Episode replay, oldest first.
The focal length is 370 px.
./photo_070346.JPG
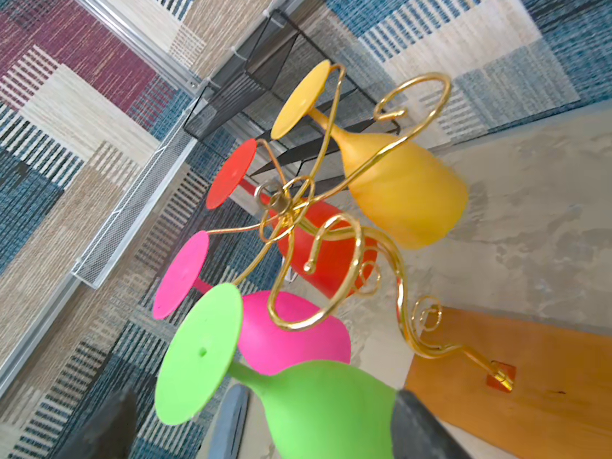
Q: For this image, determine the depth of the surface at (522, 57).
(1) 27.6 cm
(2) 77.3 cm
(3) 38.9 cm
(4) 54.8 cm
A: 4
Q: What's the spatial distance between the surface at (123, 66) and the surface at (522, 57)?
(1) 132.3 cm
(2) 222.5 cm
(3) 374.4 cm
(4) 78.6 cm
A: 4
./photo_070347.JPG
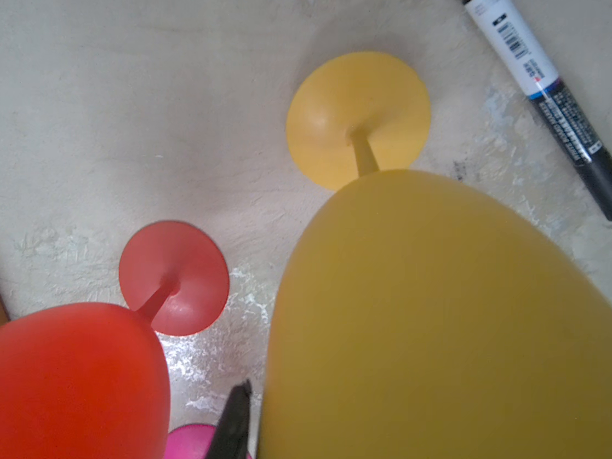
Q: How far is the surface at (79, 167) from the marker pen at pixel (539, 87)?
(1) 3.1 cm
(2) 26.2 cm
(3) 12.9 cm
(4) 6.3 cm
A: 2
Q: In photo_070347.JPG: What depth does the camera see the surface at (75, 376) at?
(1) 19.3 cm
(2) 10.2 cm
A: 2
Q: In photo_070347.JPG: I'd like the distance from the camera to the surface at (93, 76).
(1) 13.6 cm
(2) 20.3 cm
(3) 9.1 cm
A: 2
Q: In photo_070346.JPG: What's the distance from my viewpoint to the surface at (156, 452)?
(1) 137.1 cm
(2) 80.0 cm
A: 2
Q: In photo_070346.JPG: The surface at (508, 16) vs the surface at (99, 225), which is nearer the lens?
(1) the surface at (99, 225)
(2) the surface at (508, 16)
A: 2
